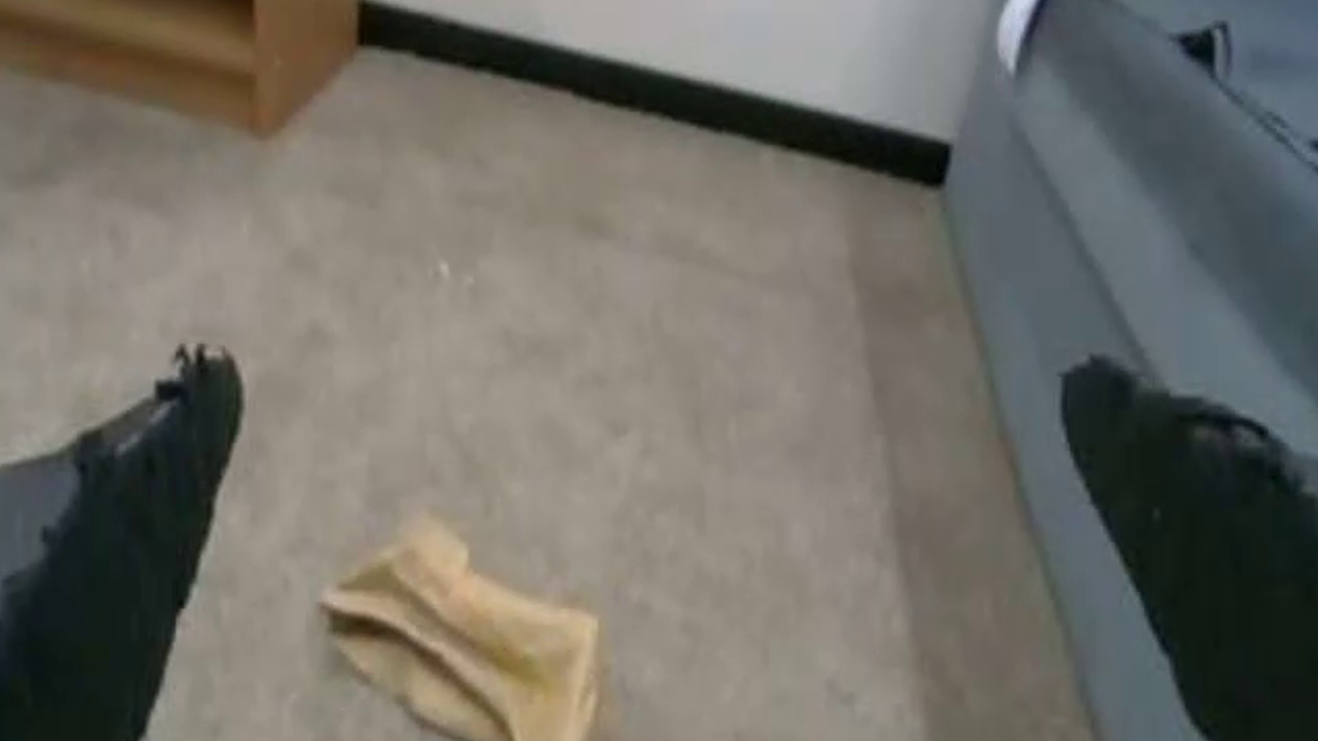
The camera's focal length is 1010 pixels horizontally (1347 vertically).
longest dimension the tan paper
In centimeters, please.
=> I'd put the tan paper at 16.6 centimeters.
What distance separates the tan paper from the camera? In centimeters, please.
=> 58.2 centimeters from the camera.
